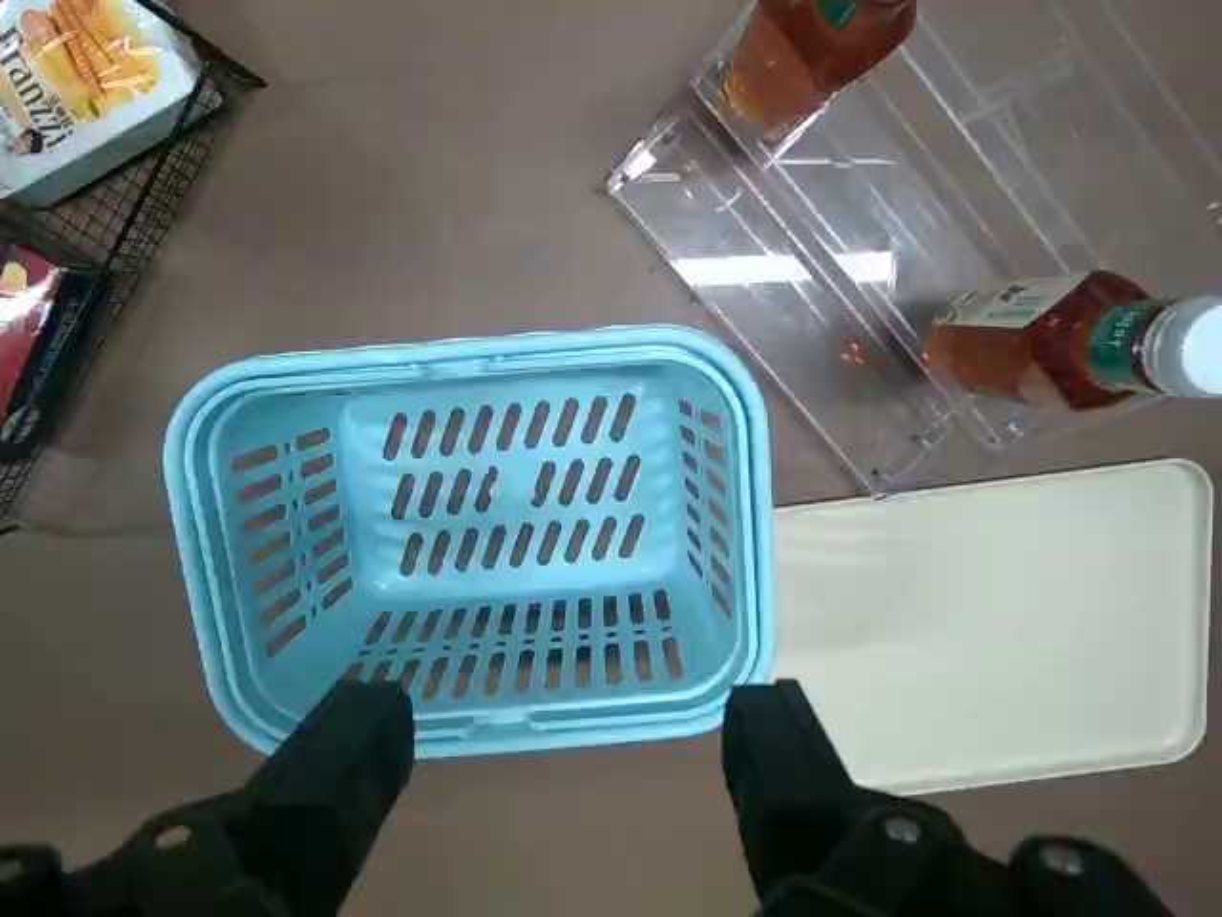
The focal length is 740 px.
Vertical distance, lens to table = 56.4 centimeters.
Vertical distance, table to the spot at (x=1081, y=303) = 20.5 centimeters.
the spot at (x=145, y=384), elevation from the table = 0.0 centimeters.
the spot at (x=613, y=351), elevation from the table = 17.4 centimeters.
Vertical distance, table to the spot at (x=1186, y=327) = 27.2 centimeters.
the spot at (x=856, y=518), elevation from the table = 0.0 centimeters.
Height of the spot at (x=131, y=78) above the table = 5.3 centimeters.
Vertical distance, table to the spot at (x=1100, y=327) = 22.4 centimeters.
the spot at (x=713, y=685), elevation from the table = 16.5 centimeters.
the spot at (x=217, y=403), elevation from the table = 17.8 centimeters.
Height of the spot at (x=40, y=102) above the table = 4.9 centimeters.
